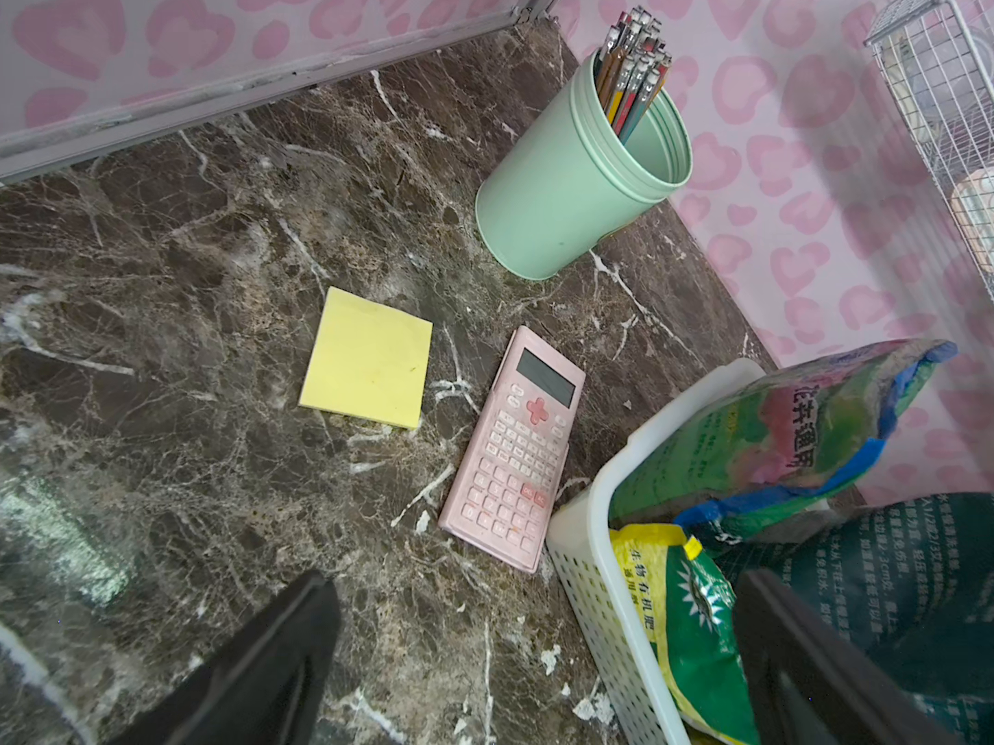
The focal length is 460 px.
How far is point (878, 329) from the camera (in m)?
0.607
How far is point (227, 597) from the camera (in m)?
0.237
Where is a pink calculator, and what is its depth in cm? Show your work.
Position in the image: (513, 450)
Opposite edges: (485, 551), (560, 354)
Apparent size = sqrt((560 - 485)**2 + (551 - 354)**2) = 211 px
True size ~ 15.9 cm
Distance from the camera = focal length * true size / apparent size = 460 * 15.9 / 211 = 34.7 cm
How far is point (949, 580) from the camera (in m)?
0.231
